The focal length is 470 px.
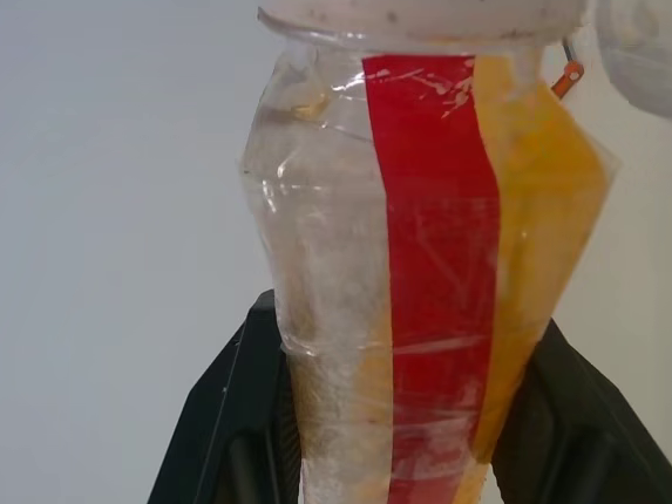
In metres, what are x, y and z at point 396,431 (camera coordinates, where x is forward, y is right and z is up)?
(0.067, 0.009, -0.026)

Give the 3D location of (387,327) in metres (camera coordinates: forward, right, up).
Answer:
(0.061, 0.007, -0.010)

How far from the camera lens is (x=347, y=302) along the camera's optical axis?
6.2 centimetres

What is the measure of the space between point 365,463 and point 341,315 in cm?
2.7

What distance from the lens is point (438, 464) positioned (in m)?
0.071

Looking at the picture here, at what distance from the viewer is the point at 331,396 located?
68mm

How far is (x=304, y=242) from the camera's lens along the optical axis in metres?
0.061

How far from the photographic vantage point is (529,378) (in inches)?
2.57

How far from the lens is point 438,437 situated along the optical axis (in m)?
0.068

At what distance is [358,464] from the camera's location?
73 millimetres

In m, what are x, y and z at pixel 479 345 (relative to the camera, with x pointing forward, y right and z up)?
(0.061, 0.019, -0.012)

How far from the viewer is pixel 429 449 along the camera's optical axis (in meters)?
0.069

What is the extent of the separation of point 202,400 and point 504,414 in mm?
44

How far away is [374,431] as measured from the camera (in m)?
0.068

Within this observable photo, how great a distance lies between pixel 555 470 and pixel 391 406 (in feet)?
0.078

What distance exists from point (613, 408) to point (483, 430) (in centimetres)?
1.8
